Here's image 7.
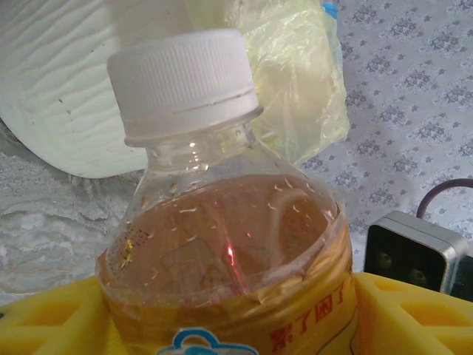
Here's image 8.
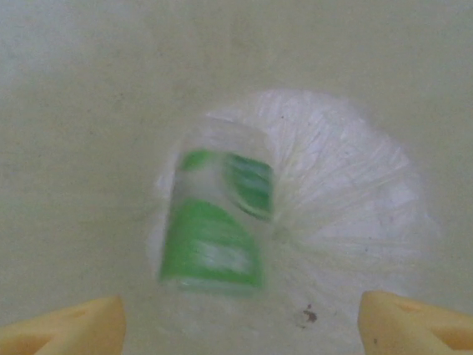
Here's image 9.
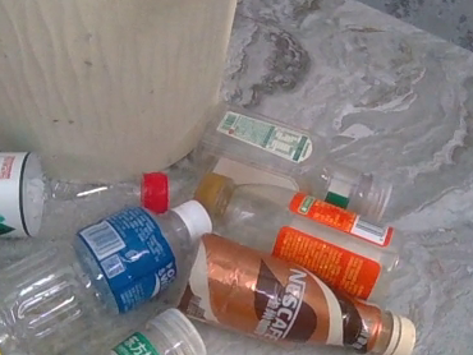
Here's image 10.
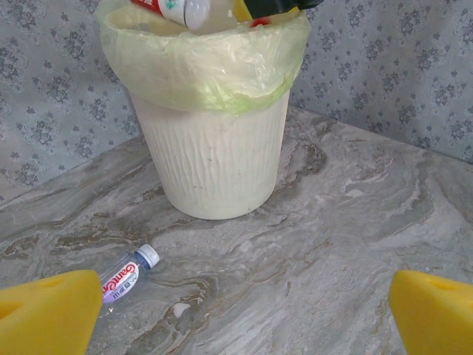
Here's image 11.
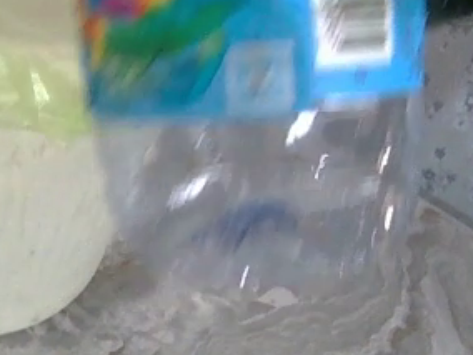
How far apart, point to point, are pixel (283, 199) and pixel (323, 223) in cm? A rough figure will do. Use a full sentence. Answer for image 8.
A straight line from pixel (283, 199) to pixel (323, 223) would be 3cm long.

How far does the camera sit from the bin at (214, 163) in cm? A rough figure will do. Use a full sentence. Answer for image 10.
The camera is separated from the bin at (214, 163) by 40cm.

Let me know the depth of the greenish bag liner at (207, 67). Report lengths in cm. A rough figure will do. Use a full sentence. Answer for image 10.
The range from the camera to the greenish bag liner at (207, 67) is 30cm.

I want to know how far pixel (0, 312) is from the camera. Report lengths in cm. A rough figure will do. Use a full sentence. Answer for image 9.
Pixel (0, 312) has a depth from the camera of 29cm.

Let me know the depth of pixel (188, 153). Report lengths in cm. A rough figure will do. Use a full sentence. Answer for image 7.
The range from the camera to pixel (188, 153) is 8cm.

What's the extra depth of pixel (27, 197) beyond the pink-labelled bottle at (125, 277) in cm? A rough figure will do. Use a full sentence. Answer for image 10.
The additional distance from the camera to pixel (27, 197), beyond the pink-labelled bottle at (125, 277), is 19cm.

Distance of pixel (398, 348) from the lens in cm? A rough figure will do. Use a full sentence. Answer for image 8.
The depth at pixel (398, 348) is 7cm.

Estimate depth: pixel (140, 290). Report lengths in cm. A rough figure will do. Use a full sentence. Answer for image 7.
In camera coordinates, pixel (140, 290) has a depth of 6cm.

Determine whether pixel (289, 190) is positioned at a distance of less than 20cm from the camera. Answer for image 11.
Yes.

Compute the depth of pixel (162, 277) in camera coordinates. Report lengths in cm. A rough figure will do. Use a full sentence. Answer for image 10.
By my estimate, pixel (162, 277) is 42cm from the camera.

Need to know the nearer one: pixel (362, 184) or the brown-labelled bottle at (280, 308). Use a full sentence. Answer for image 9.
Of the brown-labelled bottle at (280, 308) and pixel (362, 184), the one nearer the lens is the brown-labelled bottle at (280, 308).

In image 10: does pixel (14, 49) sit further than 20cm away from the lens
Yes.

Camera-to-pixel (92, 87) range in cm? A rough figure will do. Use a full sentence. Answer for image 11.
The z-distance from the camera to pixel (92, 87) is 14cm.

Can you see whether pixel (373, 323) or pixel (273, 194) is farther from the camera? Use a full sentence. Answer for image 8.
Checking pixel (373, 323) against pixel (273, 194), the farther from the camera turns out to be pixel (273, 194).

